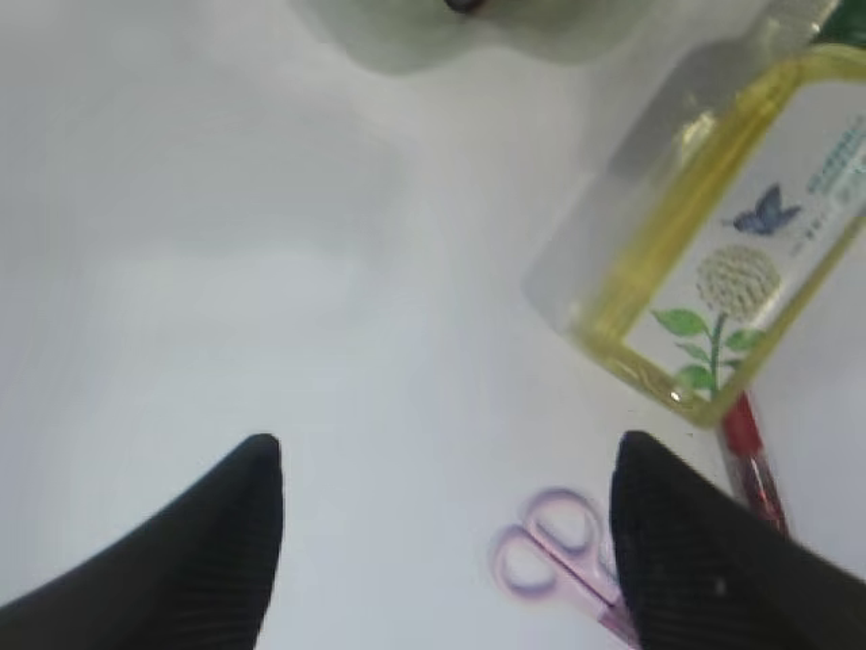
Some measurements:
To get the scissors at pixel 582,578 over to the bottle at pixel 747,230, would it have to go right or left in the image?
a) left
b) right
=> b)
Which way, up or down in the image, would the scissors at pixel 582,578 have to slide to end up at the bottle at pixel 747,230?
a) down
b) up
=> b)
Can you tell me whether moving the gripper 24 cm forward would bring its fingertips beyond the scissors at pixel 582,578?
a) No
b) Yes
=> b)
